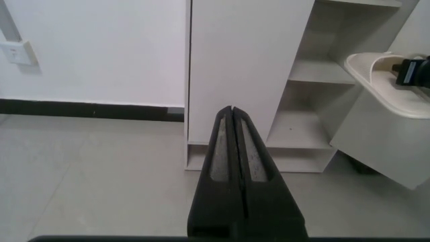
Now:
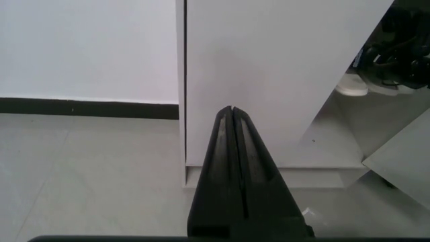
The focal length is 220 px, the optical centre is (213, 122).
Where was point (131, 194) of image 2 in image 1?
[143, 175]
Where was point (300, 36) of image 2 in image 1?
[263, 36]
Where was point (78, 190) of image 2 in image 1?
[100, 171]
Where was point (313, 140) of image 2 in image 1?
[289, 128]
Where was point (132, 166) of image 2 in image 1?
[144, 154]
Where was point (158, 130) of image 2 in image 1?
[165, 128]
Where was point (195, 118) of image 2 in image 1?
[199, 97]
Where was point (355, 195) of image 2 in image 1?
[329, 177]
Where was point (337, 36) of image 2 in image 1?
[285, 36]
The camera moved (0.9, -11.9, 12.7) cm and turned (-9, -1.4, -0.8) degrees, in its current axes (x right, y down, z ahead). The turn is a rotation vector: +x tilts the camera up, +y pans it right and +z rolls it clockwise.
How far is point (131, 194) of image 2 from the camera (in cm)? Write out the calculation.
In image 1: (143, 175)
Lens distortion: small
Without the rotation = (143, 175) rotated by (9, 1.4, 0.8) degrees = (150, 138)
Disparity in y = 138 - 194 = -56 px
Pixels from centre = 138 - 122 = 16 px
Depth = (focal length * move down - pixels from centre * move ahead) / disparity = (220 * (-11.9) - 16 * 12.7) / (-56) = (-2618 - 203.2) / (-56) = -2821.2 / (-56) = 50.4 cm
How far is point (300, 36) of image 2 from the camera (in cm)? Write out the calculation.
In image 1: (263, 36)
Lens distortion: small
Without the rotation = (263, 36) rotated by (9, 1.4, 0.8) degrees = (274, -7)
Disparity in y = -7 - 36 = -43 px
Pixels from centre = -7 - 122 = -129 px
Depth = (focal length * move down - pixels from centre * move ahead) / disparity = (220 * (-11.9) - (-129) * 12.7) / (-43) = (-2618 - (-1638.3)) / (-43) = -979.7 / (-43) = 22.8 cm
